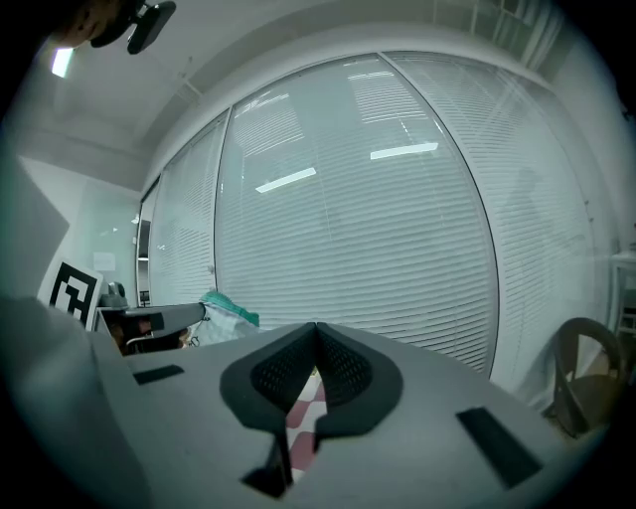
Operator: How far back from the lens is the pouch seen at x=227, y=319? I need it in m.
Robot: About 0.169 m.
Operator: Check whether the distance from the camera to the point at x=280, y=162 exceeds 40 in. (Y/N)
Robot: N
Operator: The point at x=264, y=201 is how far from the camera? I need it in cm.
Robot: About 57.8 cm.
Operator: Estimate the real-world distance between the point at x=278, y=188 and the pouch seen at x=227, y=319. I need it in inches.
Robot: Just about 20.6 in.
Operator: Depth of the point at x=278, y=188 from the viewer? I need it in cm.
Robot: It's 56.2 cm away.
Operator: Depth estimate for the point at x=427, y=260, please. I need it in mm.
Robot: It's roughly 388 mm from the lens.
